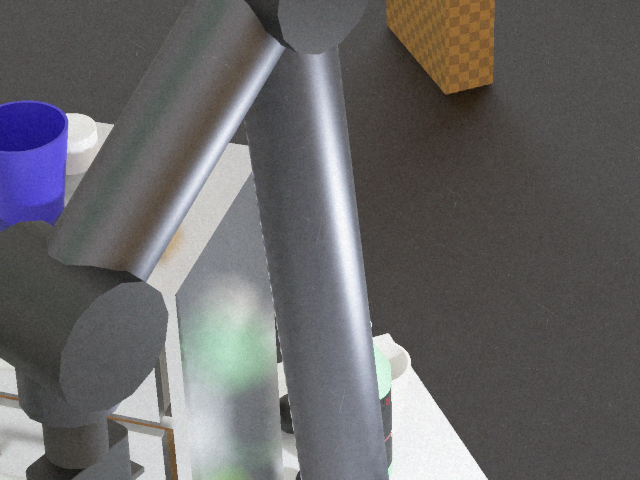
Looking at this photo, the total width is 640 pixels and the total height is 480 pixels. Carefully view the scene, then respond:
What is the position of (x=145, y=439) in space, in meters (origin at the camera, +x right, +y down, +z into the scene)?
(-0.154, 0.177, 1.843)

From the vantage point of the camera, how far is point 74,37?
4.300 metres

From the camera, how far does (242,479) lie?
2020 millimetres

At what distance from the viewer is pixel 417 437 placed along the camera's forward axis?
2.238 metres

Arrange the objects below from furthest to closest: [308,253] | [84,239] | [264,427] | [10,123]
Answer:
1. [264,427]
2. [10,123]
3. [308,253]
4. [84,239]

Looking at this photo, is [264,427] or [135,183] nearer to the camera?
[135,183]

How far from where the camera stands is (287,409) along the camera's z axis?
2223 millimetres

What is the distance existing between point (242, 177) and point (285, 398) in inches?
16.35

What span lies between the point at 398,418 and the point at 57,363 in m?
0.906

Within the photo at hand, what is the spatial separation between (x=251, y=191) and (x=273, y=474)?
35.9 centimetres

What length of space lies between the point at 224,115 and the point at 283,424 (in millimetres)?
854

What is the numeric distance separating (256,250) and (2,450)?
0.976 ft

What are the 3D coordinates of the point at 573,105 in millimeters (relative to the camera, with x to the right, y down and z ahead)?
(490, -260, 4029)

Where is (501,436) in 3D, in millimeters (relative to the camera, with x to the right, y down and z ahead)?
(284, 308, 3263)

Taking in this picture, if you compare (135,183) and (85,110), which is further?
(85,110)

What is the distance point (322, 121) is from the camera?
1.504 metres

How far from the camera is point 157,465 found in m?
1.858

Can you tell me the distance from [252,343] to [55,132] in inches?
11.50

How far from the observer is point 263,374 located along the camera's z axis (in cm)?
203.1

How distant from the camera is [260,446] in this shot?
2.061 meters

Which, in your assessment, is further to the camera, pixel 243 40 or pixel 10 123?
pixel 10 123

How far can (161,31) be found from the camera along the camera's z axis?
169.61 inches

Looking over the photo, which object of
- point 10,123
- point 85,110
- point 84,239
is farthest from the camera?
point 85,110
